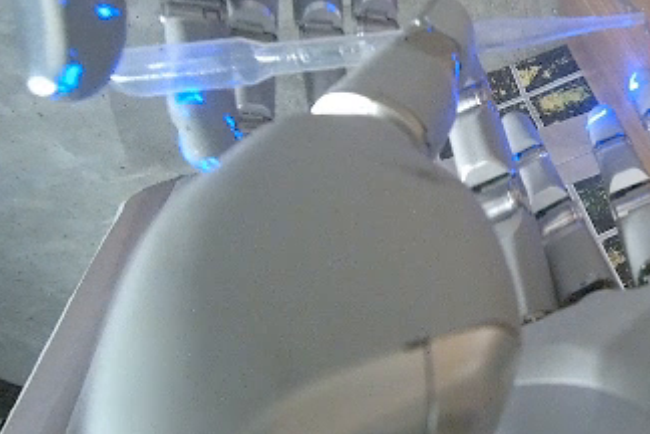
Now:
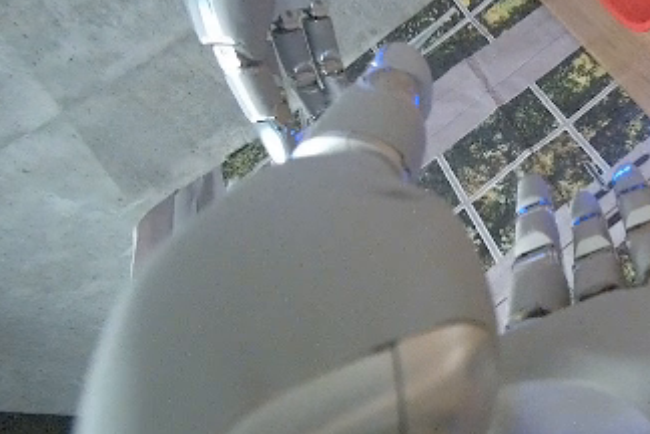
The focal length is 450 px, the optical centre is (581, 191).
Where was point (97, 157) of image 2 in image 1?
[116, 121]
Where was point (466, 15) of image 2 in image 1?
[522, 94]
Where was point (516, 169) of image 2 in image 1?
hidden
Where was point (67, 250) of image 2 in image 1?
[49, 201]
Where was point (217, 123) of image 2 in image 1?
hidden
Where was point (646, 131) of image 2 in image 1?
out of view
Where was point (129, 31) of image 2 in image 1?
hidden
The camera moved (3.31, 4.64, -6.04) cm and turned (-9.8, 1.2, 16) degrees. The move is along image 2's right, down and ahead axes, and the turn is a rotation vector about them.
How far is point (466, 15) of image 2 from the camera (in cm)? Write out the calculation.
Same point in image 1: (522, 94)
Lens distortion: small, but non-square pixels can throw off triangulation
Depth ≈ 93.3 cm
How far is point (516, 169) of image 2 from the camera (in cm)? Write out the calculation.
Same point in image 1: hidden, so can't triangulate
Depth ≈ 70.6 cm
